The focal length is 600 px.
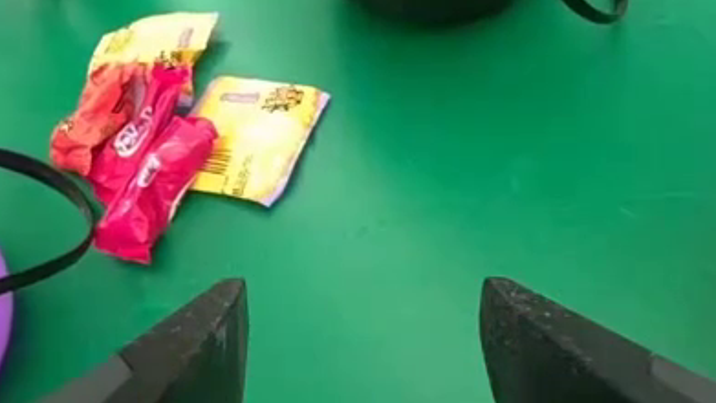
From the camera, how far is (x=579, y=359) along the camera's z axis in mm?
76

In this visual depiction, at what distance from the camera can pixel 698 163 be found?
0.281m

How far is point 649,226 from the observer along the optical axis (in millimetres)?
268

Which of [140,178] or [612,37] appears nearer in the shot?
[140,178]

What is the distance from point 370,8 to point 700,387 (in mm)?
306

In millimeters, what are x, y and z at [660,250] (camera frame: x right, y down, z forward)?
(128, 21, 262)

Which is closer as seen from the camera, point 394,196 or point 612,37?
point 394,196

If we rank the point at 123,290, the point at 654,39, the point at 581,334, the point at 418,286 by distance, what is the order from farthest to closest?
the point at 654,39 → the point at 123,290 → the point at 418,286 → the point at 581,334

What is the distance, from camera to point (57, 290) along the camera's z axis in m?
0.300

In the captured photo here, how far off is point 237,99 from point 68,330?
156 mm

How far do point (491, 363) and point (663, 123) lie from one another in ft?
0.778

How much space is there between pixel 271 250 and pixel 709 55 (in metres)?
0.240

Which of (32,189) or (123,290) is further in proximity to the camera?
(32,189)

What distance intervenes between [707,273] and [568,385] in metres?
0.210

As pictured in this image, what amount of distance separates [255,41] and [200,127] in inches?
3.50

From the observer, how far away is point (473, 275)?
0.883 ft

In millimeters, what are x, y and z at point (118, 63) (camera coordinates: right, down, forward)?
(-150, -87, 361)

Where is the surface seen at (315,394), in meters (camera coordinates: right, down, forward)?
(-0.018, 0.082, 0.252)

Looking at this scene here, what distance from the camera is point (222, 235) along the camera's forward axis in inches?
11.88

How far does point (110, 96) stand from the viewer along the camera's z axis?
0.331m

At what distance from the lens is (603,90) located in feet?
1.021

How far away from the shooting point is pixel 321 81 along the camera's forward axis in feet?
1.141

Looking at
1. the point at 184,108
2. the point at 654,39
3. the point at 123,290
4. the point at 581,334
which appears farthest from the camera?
the point at 184,108
